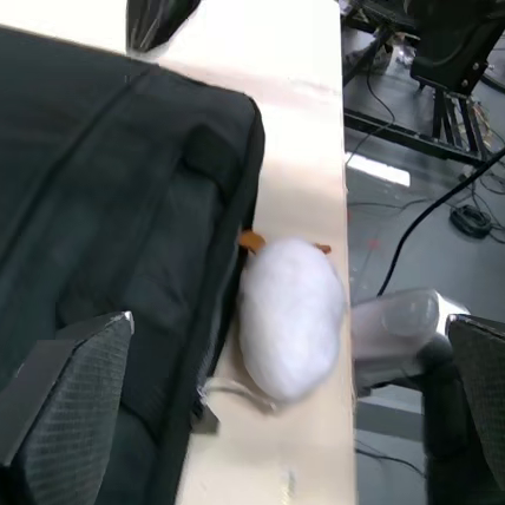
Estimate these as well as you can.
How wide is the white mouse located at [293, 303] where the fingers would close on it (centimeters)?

5.6 cm

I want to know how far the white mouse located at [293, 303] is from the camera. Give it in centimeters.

24.2 cm

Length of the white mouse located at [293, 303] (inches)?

3.6 in

